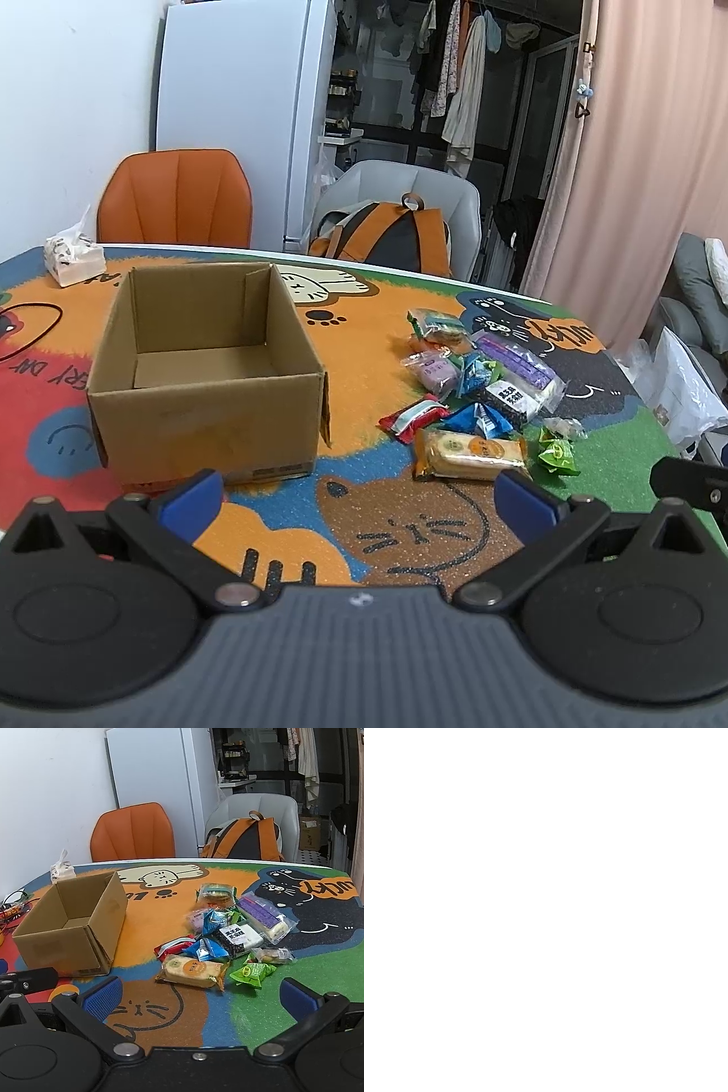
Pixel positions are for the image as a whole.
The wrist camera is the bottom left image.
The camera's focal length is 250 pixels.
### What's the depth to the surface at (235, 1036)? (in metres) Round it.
around 0.25 m

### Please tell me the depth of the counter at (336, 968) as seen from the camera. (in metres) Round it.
around 0.30 m

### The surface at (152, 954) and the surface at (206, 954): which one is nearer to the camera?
the surface at (206, 954)

